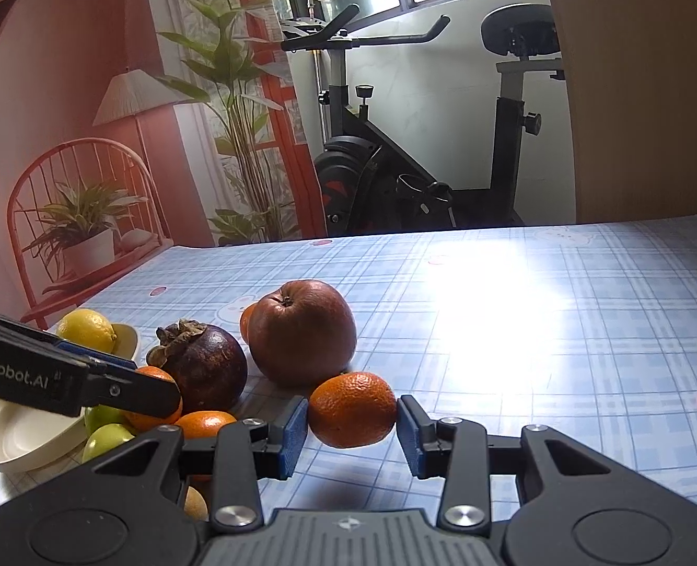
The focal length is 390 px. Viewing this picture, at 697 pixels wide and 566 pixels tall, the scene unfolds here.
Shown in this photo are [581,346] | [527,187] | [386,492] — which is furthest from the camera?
[527,187]

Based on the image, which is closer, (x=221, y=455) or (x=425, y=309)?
(x=221, y=455)

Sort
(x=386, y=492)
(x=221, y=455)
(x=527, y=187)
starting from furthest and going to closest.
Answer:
(x=527, y=187)
(x=386, y=492)
(x=221, y=455)

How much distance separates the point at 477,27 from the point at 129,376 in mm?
1274

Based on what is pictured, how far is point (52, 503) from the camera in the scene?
0.153 feet

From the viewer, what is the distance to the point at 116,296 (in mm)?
508

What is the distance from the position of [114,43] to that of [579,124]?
1.04 metres

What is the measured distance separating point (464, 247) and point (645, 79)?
339 millimetres

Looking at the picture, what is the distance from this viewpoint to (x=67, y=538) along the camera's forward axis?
0.129 ft

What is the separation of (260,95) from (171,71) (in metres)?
0.28

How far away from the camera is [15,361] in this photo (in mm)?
88

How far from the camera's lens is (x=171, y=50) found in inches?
33.14

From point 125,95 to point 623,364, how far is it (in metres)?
1.08

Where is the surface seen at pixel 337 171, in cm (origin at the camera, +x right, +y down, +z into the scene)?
(-3.5, -36.9, 126.4)

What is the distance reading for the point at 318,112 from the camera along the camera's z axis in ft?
4.42

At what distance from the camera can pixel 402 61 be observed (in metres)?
1.23

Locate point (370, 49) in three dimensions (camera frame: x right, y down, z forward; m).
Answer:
(0.081, -0.880, 1.285)

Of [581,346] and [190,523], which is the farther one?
[581,346]

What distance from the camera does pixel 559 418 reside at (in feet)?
0.54

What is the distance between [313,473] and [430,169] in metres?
1.31

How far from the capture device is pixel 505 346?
0.752 ft

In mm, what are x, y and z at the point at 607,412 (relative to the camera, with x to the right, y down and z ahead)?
(131, 63, 158)
